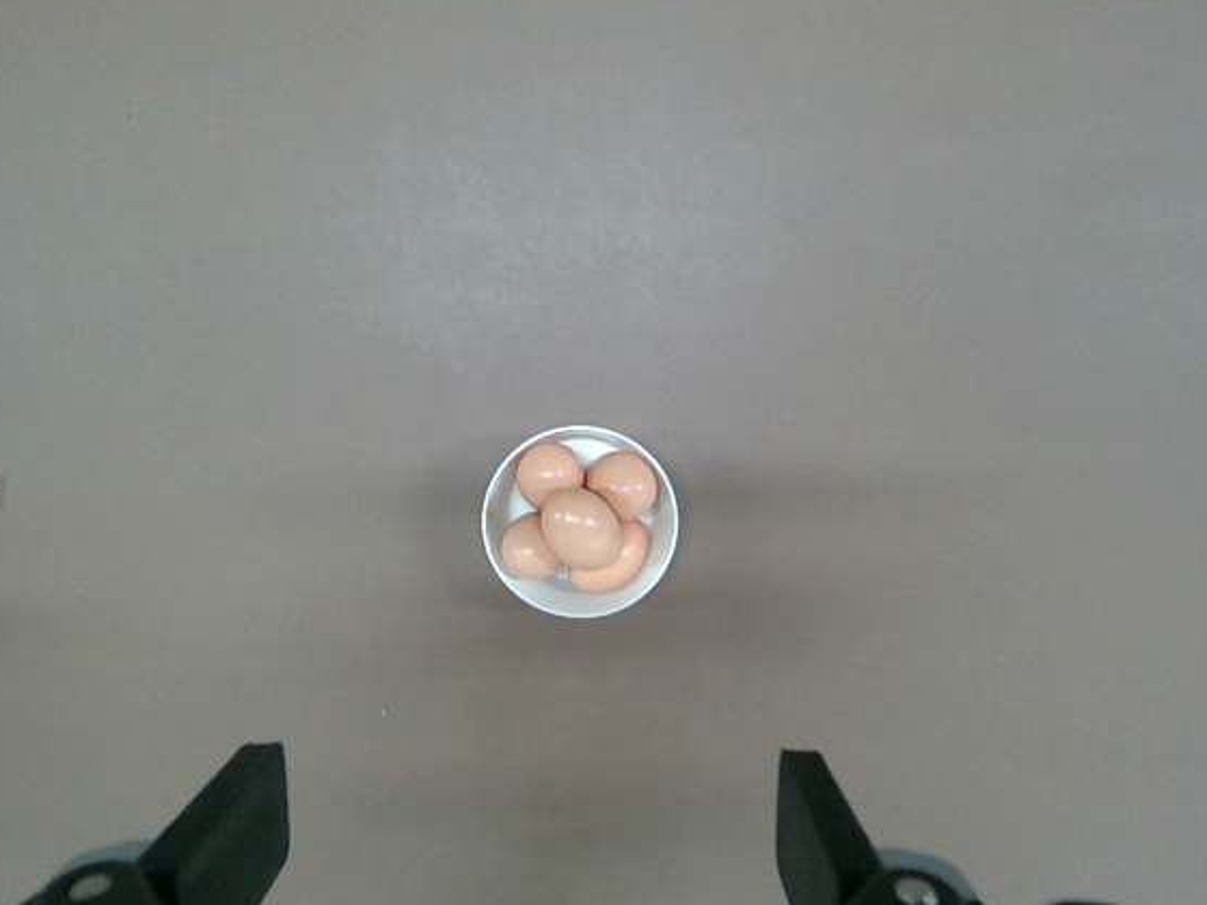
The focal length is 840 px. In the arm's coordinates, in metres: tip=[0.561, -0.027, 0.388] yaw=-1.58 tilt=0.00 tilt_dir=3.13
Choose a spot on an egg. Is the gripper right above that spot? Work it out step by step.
Egg: at (581, 530)
Going straight down, the gripper lands at: (571, 501)
Error right in the picture ≈ 0.006 m
Error up in the picture ≈ -0.017 m
Picture right, in the arm's axes = (cos(yaw), sin(yaw)) = (cos(-1.58), sin(-1.58)) = (-0.009, -1.000)
Picture up, in the arm's axes = (-sin(yaw), cos(yaw)) = (1.000, -0.009)
Move = error right × picture right + error up × picture up = 0.006 × (-0.009, -1.000) + (-0.017) × (1.000, -0.009) = (-0.017, -0.006) m
Target = tip + move = (0.561, -0.027) + (-0.017, -0.006) = (0.544, -0.033) m
Length of the move = √((-0.017)² + (-0.006)²) = 0.018 m
Lined up (within 0.02 m)? 0.018 < 0.02, so yes
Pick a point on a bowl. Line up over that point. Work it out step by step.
Bowl: at (553, 595)
Going straight down, the gripper lands at: (571, 501)
Error right in the picture ≈ -0.012 m
Error up in the picture ≈ -0.062 m
Picture right, in the arm's axes = (cos(yaw), sin(yaw)) = (cos(-1.58), sin(-1.58)) = (-0.009, -1.000)
Picture up, in the arm's axes = (-sin(yaw), cos(yaw)) = (1.000, -0.009)
Move = error right × picture right + error up × picture up = -0.012 × (-0.009, -1.000) + (-0.062) × (1.000, -0.009) = (-0.062, 0.013) m
Target = tip + move = (0.561, -0.027) + (-0.062, 0.013) = (0.499, -0.014) m
Length of the move = √((-0.062)² + 0.013²) = 0.063 m
Lined up to begin with (within 0.02 m)? 0.063 ≥ 0.02, so no
